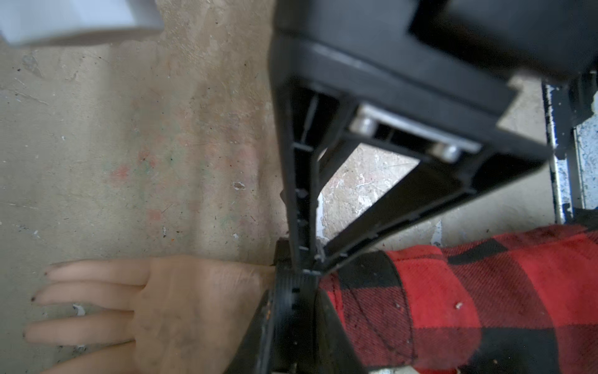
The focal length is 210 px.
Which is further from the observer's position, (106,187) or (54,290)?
(106,187)

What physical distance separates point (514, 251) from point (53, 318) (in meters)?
0.335

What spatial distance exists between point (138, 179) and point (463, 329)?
0.241 metres

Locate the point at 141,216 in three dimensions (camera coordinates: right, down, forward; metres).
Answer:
(-0.132, 0.026, 0.177)

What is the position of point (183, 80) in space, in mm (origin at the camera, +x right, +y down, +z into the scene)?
(-102, -86, 189)

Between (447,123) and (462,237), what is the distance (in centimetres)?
16.9

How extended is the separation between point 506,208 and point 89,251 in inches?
13.61

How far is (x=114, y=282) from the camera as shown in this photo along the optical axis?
13.8 centimetres

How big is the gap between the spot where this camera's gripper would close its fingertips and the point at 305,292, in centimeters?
0.7

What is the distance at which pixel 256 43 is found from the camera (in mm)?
190

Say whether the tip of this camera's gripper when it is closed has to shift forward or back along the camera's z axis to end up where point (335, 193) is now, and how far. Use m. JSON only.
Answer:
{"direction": "forward", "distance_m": 0.078}

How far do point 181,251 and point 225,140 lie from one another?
0.094 m

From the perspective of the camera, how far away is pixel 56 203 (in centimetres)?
18.2

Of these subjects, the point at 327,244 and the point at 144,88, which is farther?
the point at 144,88

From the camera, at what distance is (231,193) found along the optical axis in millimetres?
176

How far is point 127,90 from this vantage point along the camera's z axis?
190 millimetres

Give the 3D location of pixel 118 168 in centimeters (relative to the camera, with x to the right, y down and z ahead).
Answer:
(-15.6, -1.3, 18.3)

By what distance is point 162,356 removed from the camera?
12.3 centimetres

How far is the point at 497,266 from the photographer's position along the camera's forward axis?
4.49 inches

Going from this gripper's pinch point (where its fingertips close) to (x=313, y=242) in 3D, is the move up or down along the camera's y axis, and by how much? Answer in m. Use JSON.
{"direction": "up", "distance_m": 0.030}

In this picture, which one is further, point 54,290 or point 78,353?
point 78,353

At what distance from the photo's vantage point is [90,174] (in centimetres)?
18.3

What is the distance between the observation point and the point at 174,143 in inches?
7.20

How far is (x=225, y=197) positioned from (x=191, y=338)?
3.61 inches

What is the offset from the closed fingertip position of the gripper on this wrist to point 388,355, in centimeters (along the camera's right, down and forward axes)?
(4.3, 2.6, 0.4)

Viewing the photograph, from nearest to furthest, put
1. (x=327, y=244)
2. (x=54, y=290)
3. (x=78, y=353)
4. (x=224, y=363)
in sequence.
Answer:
(x=327, y=244), (x=224, y=363), (x=54, y=290), (x=78, y=353)

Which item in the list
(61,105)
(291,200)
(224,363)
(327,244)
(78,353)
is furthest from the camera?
(61,105)
